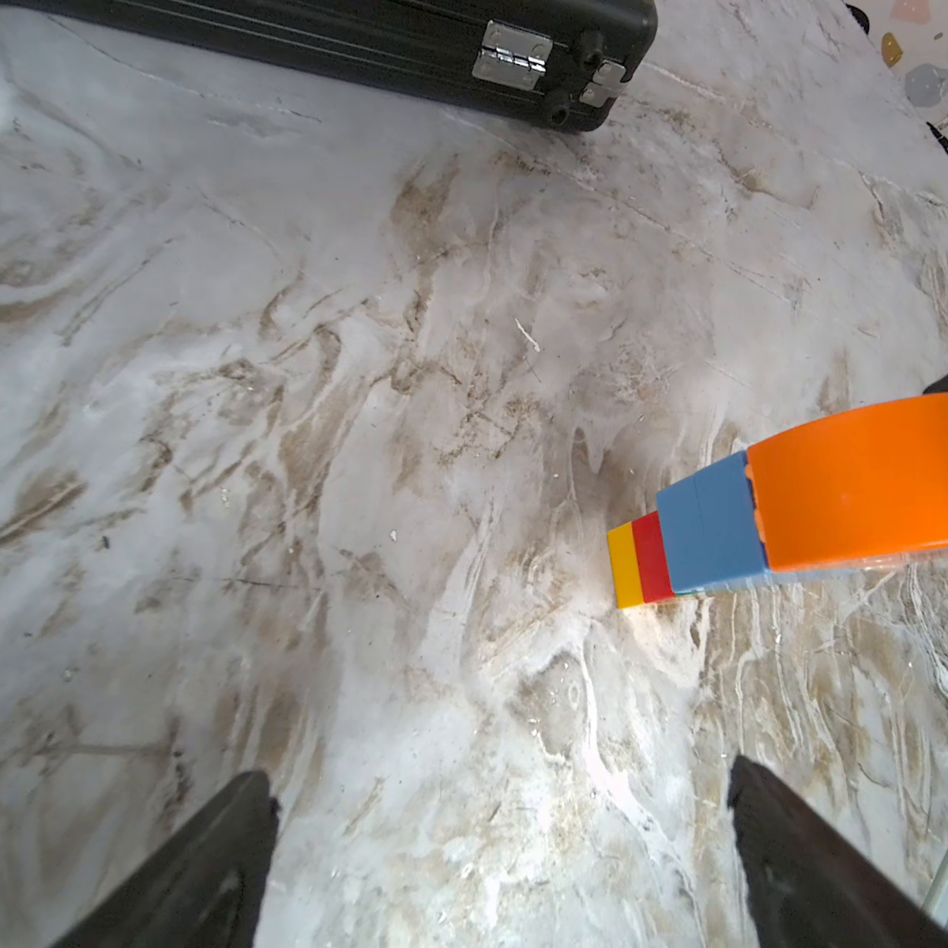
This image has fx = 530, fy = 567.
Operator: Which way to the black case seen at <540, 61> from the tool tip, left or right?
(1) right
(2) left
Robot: 1
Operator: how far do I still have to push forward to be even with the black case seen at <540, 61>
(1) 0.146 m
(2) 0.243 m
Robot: 2
